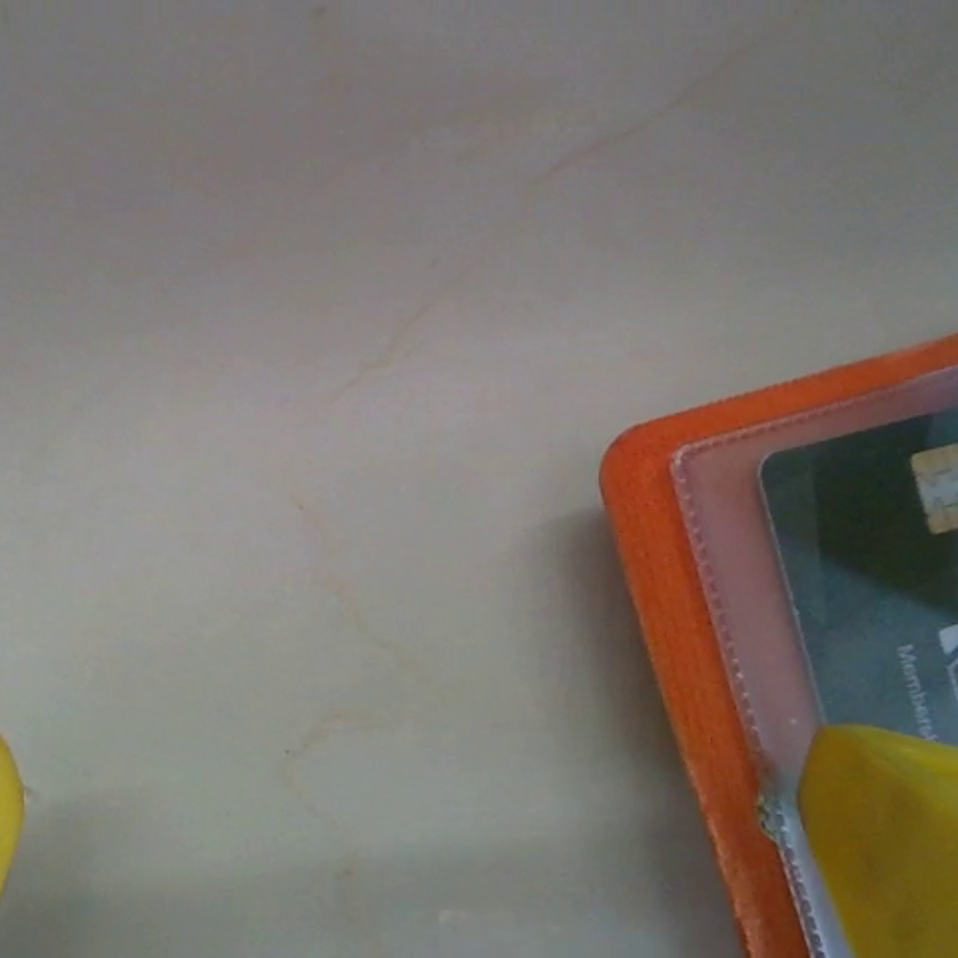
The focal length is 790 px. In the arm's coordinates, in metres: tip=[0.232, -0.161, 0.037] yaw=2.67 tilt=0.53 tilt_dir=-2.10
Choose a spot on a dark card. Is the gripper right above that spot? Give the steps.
Dark card: at (901, 519)
Where the gripper would land: (401, 723)
Gap right in the picture ≈ 0.063 m
Gap up in the picture ≈ 0.029 m
Picture right, in the arm's axes = (cos(yaw), sin(yaw)) = (cos(2.67), sin(2.67)) = (-0.891, 0.454)
Picture up, in the arm's axes = (-sin(yaw), cos(yaw)) = (-0.454, -0.891)
Move = gap right * picture right + gap up * picture up = 0.063 * (-0.891, 0.454) + 0.029 * (-0.454, -0.891) = (-0.069, 0.003) m
Goal = tip + move = (0.232, -0.161) + (-0.069, 0.003) = (0.163, -0.158) m
Length of the move = sqrt((-0.069)^2 + 0.003^2) = 0.069 m
Lined up (within 0.02 m)? 0.069 >= 0.02, so no
